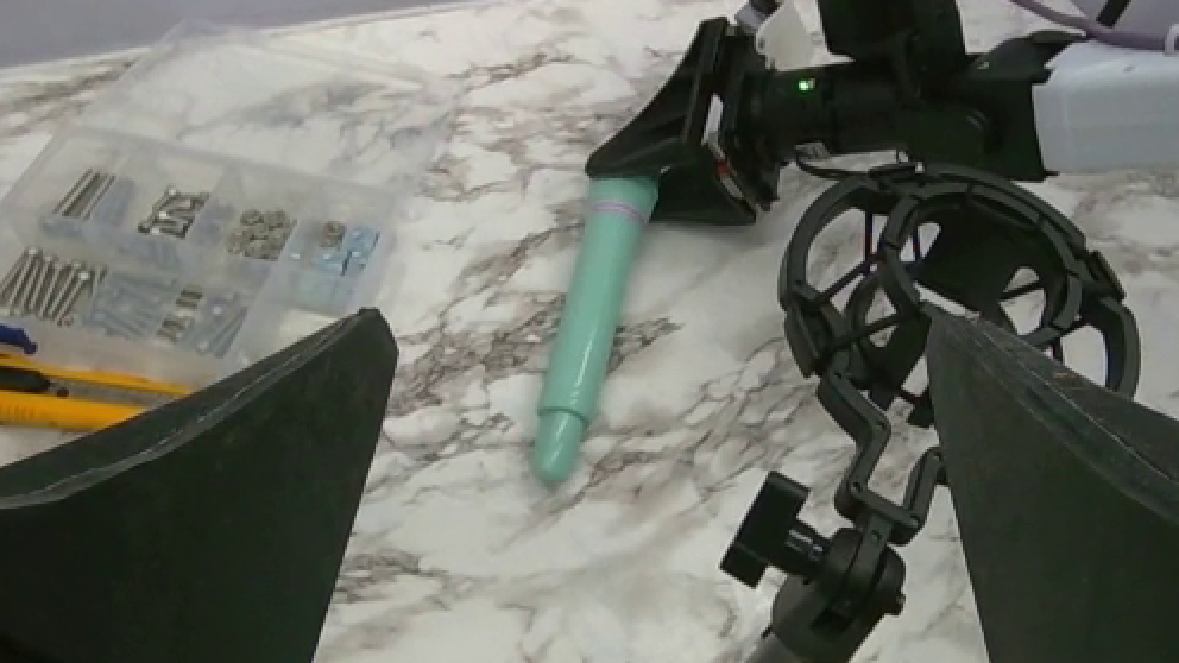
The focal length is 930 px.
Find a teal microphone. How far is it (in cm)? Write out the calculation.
Pixel: (595, 321)
Opposite edges: (559, 321), (615, 334)
Size in pixels = √((615 − 559)² + (334 − 321)²) = 57 px
True size ≈ 3.3 cm
Distance from the camera = focal length × true size / size in pixels = 930 × 3.3 / 57 = 53.8 cm
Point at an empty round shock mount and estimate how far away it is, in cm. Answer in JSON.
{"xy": [963, 272], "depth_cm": 25.9}
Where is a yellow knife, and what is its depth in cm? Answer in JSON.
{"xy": [32, 383], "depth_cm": 46.2}
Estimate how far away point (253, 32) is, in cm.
66.6
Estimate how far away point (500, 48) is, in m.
0.713
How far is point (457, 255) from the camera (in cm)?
58.6
